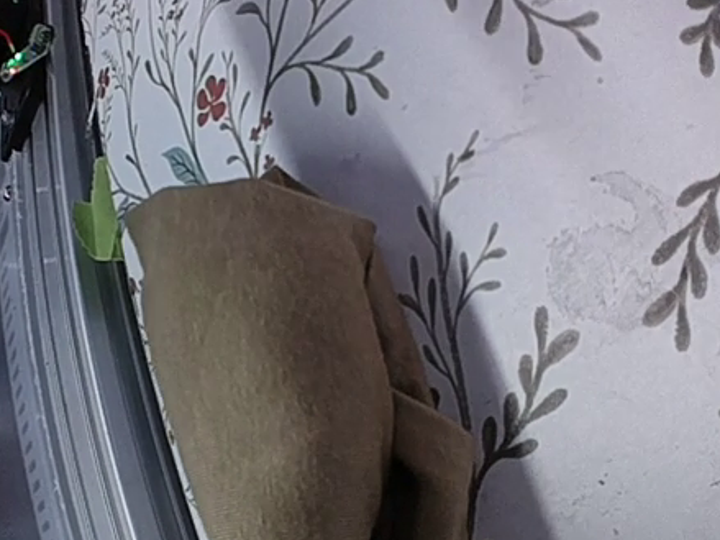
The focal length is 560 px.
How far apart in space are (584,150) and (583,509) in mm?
55

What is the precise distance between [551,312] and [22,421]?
0.955ft

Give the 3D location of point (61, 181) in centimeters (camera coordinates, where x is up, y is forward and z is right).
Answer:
(4.3, 23.5, -14.0)

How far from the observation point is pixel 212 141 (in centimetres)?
14.8

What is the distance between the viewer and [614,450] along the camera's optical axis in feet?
0.24

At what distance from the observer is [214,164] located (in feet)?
0.48

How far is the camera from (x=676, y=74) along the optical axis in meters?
0.07

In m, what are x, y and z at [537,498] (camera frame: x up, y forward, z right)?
(-0.036, 0.082, 0.029)

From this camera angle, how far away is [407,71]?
104mm

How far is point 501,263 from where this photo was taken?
0.09 meters

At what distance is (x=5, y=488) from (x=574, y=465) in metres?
0.36

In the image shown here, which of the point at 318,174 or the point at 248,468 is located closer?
the point at 248,468

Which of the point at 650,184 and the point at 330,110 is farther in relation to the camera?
the point at 330,110

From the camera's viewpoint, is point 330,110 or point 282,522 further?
point 330,110

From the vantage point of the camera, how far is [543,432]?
0.270 ft

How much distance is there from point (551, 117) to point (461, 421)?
0.171 ft

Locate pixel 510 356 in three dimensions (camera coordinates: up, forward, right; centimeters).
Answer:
(-1.4, 8.8, 2.4)

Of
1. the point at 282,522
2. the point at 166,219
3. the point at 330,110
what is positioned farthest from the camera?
the point at 330,110

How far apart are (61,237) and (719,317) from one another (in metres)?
0.25

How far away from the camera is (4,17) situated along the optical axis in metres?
0.29

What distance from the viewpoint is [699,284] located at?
6.8cm

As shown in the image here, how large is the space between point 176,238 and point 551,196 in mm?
60

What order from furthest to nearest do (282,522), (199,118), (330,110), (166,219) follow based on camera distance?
(199,118), (330,110), (166,219), (282,522)
